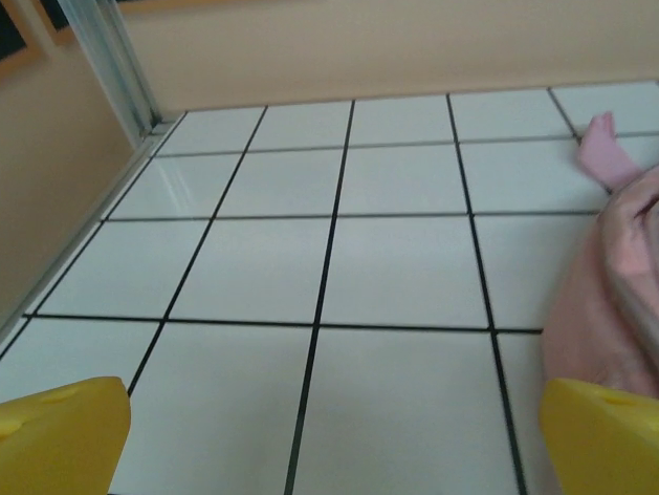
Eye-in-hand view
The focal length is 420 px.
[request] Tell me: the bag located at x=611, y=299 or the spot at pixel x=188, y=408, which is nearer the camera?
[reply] bag located at x=611, y=299
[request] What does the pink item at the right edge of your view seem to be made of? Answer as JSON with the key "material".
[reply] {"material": "fabric"}
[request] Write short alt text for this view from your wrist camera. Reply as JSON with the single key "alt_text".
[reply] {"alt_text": "A white tiled surface with dark grout lines, a pink fabric item at the right edge, and yellow gripper fingers in the lower corners."}
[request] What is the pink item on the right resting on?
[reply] The white tiled surface
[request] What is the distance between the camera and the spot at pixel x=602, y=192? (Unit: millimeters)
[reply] 299
